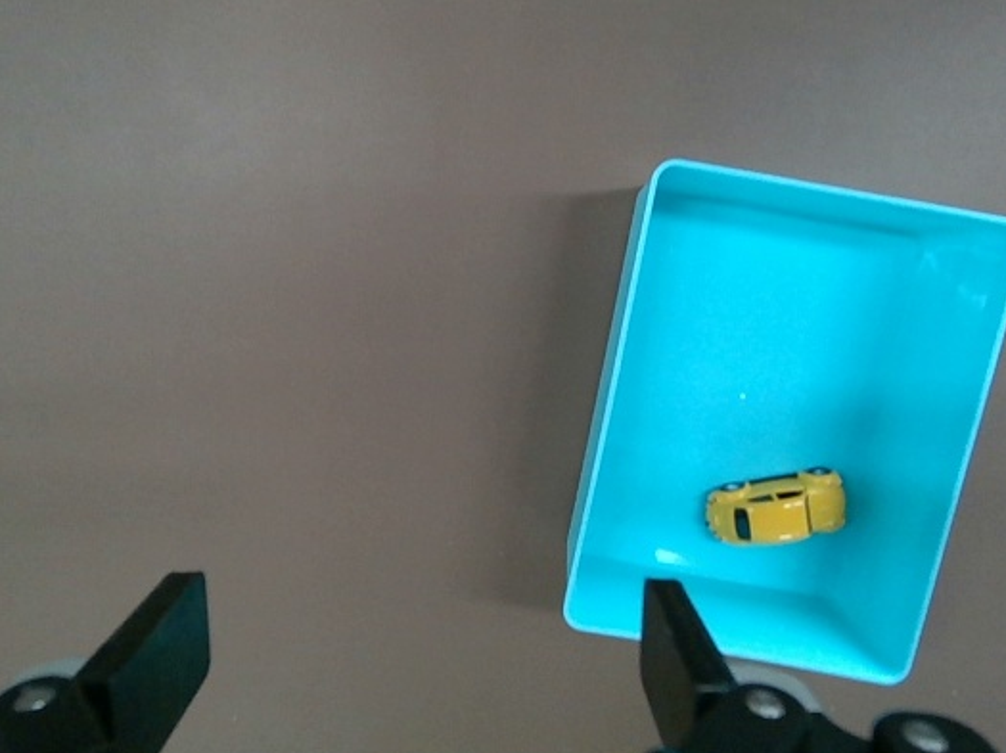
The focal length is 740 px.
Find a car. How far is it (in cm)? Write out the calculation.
Position in the image: (777, 510)
Endpoints: (707, 523), (845, 498)
Apparent size = sqrt((845 - 707)^2 + (523 - 498)^2) = 140 px
True size ≈ 10.5 cm
Distance from the camera = focal length * true size / apparent size = 740 * 10.5 / 140 = 55.5 cm
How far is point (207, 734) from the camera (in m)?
0.637
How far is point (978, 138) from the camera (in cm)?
55.1
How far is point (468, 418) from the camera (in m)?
0.593
